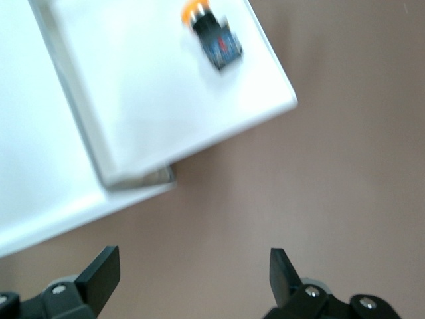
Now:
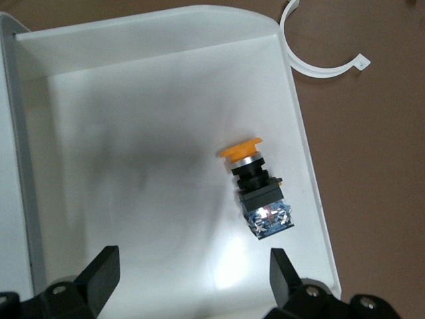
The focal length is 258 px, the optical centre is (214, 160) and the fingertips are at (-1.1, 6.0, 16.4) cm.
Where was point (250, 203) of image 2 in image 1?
[207, 40]
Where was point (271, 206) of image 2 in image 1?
[222, 37]
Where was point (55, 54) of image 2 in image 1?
out of view
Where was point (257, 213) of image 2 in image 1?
[214, 46]
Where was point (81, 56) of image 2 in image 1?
out of view
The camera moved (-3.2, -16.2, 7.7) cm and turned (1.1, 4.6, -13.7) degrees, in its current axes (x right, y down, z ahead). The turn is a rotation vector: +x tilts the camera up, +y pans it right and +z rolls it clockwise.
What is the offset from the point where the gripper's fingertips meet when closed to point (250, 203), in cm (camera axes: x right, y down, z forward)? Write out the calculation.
In image 1: (207, 40)
Lens distortion: small
Without the rotation = (207, 40) rotated by (-1.1, -4.6, 13.7) degrees = (214, 45)
Shift in y = 45 - 203 = -158 px
Pixels from centre = 45 - 160 = -115 px
Depth = (focal length * move down - pixels from centre * move ahead) / shift = (258 * (-16.2) - (-115) * 7.7) / (-158) = (-4179.6 - (-885.5)) / (-158) = -3294.1 / (-158) = 20.8 cm
Right of the camera = (x - centre x) * depth / focal length = (250 - 214) * 20.8 / 258 = 2.9 cm
Down from the camera = (y - centre y) * depth / focal length = (203 - 160) * 20.8 / 258 = 3.5 cm
Offset = (right, down, depth) - fingertips = (2.9, 3.5, 20.8) - (-1.1, 6.0, 16.4) = (4.0, -2.5, 4.4) cm
Would closing now pinch that exact spot? no
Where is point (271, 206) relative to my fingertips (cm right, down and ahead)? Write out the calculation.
In image 1: (222, 37)
Lens distortion: small
Without the rotation = (222, 37) rotated by (-1.1, -4.6, 13.7) degrees = (229, 46)
Shift in y = 46 - 206 = -160 px
Pixels from centre = 46 - 160 = -114 px
Depth = (focal length * move down - pixels from centre * move ahead) / shift = (258 * (-16.2) - (-114) * 7.7) / (-160) = (-4179.6 - (-877.8)) / (-160) = -3301.8 / (-160) = 20.6 cm
Right of the camera = (x - centre x) * depth / focal length = (271 - 214) * 20.6 / 258 = 4.6 cm
Down from the camera = (y - centre y) * depth / focal length = (206 - 160) * 20.6 / 258 = 3.7 cm
Offset = (right, down, depth) - fingertips = (4.6, 3.7, 20.6) - (-1.1, 6.0, 16.4) = (5.7, -2.3, 4.2) cm
Would closing now pinch that exact spot? no
